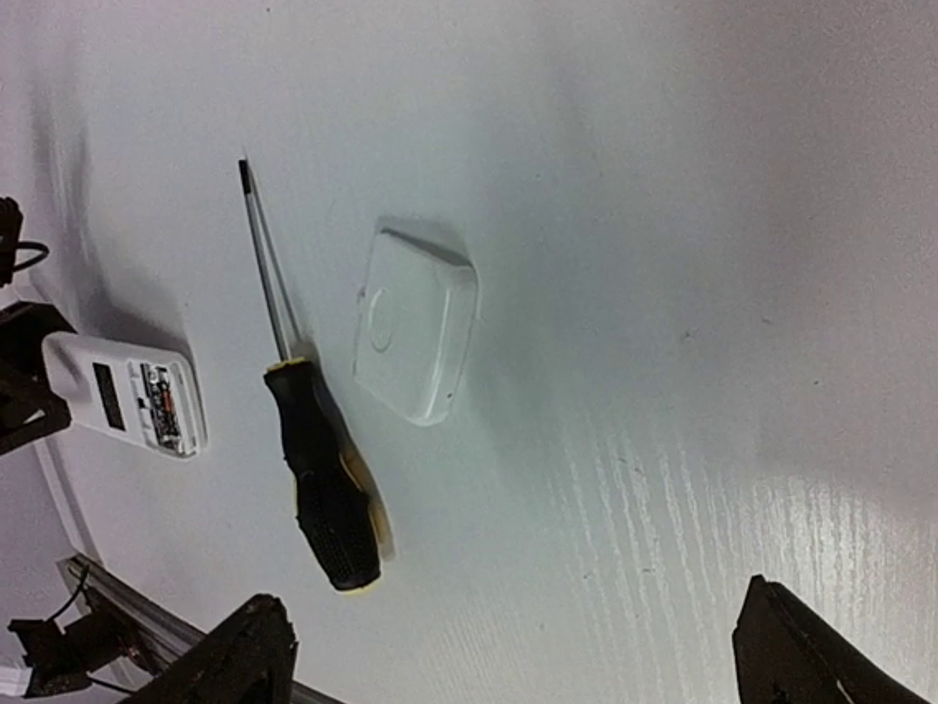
Rotating the picture 90 degrees counterclockwise, which would sit farther left, the screwdriver at (335, 523) or the thin shaft at (243, 164)?
[A] the screwdriver [B] the thin shaft
[B] the thin shaft

After a horizontal flip of this photo, the screwdriver at (335, 523) would be on which side of the gripper: right or left?
[A] right [B] left
[A] right

Judging by the camera image, is 'the gripper is not to the left of the thin shaft at (243, 164)' true or false?
[A] true [B] false
[A] true

If a horizontal line sweeps up the photo from its bottom edge, which would it touch first, the screwdriver at (335, 523) or the thin shaft at (243, 164)?
[A] the thin shaft [B] the screwdriver
[B] the screwdriver

